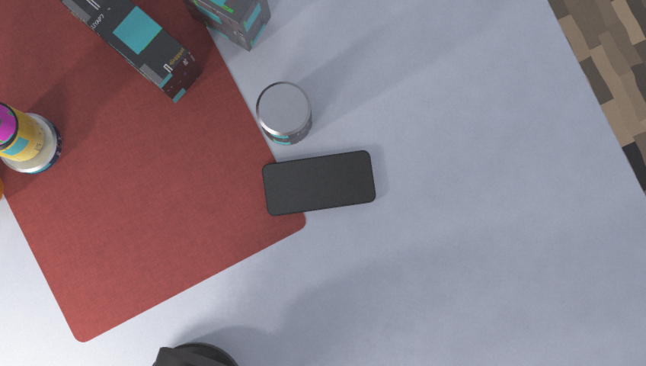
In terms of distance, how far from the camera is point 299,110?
4.254 ft

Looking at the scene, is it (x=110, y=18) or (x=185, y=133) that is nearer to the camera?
(x=110, y=18)

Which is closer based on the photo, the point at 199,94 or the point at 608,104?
the point at 199,94

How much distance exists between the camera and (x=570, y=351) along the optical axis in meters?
1.375

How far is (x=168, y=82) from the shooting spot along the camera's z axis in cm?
130.0

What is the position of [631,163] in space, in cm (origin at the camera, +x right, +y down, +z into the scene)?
(68.2, -4.3, 214.6)

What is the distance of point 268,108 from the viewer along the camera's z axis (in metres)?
1.297

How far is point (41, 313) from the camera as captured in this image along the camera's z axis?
1.386m

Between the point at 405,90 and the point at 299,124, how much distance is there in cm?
19.8

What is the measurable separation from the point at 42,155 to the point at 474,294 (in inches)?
25.33

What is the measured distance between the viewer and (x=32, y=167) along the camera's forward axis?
136.8cm

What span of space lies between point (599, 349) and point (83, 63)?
0.848 m

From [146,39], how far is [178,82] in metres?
0.090

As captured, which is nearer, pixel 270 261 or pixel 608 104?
pixel 270 261

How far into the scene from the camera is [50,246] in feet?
4.571

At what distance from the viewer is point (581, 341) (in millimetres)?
1376

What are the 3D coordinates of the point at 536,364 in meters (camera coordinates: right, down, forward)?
(0.303, 0.257, 1.374)

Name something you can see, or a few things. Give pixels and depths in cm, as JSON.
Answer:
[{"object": "can", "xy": [284, 113], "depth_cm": 129.6}]
